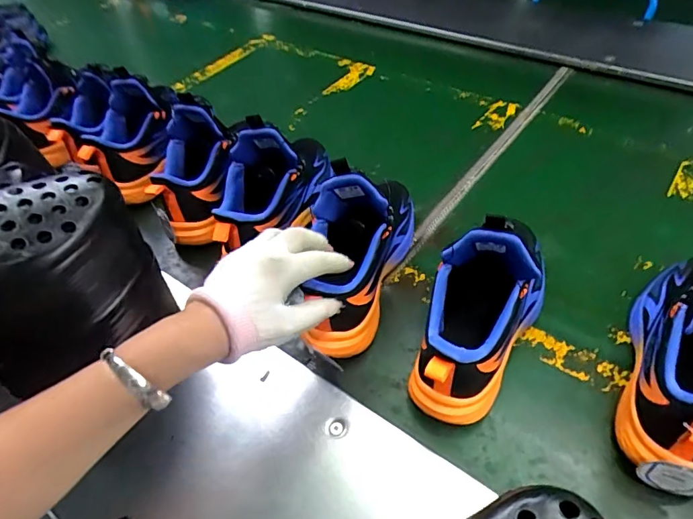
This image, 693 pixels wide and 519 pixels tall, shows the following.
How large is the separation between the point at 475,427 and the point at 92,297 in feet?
1.21

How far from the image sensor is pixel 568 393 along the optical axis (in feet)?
1.54

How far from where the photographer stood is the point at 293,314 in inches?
14.29

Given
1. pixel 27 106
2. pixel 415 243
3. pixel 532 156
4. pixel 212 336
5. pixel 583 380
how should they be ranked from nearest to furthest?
pixel 212 336
pixel 583 380
pixel 415 243
pixel 532 156
pixel 27 106

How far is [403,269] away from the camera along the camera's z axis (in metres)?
0.59

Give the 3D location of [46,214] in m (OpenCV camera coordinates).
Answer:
(-0.234, -0.035, 0.365)

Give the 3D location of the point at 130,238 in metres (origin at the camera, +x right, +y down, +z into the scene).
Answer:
(-0.201, -0.020, 0.436)

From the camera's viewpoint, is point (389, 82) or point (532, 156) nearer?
point (532, 156)

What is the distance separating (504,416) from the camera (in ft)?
1.51

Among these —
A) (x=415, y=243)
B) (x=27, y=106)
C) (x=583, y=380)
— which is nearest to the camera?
(x=583, y=380)

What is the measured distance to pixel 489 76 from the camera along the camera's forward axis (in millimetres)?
937

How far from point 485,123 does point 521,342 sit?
443mm

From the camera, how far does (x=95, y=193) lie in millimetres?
384

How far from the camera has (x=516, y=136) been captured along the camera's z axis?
0.77m

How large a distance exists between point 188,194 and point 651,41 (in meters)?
1.32

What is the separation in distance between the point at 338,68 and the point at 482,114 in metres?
0.34

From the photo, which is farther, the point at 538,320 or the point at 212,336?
the point at 538,320

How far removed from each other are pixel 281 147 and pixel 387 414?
1.071 ft

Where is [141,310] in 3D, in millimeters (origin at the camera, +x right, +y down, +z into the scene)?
(-192, 47, 437)

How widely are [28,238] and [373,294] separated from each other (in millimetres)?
311

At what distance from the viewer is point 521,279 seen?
17.15 inches

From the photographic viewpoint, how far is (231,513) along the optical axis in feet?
1.32
